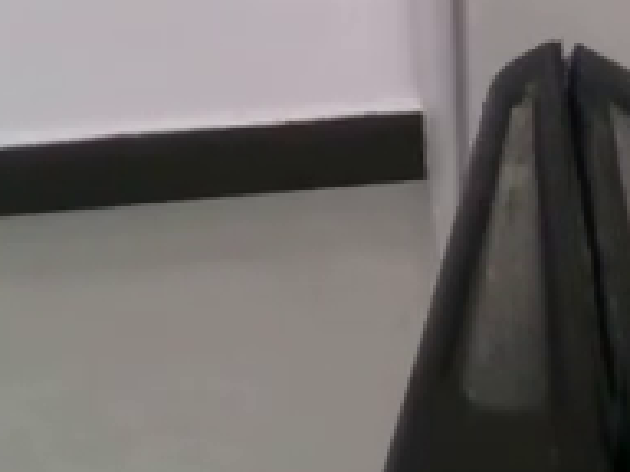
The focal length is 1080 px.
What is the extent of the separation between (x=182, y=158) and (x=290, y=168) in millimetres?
74

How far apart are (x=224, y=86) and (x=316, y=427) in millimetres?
229

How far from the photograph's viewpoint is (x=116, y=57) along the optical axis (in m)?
0.705

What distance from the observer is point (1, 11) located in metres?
0.683

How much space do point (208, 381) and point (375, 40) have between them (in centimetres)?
24.1

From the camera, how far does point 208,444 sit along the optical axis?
0.674 m

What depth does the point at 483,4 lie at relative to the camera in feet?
1.362

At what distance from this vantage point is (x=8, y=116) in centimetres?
73.6

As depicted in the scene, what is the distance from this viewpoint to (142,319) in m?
0.730

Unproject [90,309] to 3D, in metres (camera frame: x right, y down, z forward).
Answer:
(-0.144, 0.046, 0.738)

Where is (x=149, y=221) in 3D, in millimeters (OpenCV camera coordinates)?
(-112, -13, 771)

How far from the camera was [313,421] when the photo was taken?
0.674 metres

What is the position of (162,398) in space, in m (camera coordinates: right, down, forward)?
(-0.091, 0.098, 0.695)

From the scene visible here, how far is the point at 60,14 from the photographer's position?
2.246ft

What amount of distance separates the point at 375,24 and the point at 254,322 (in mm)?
209

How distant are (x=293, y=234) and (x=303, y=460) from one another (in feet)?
0.537

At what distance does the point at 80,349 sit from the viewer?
0.722m
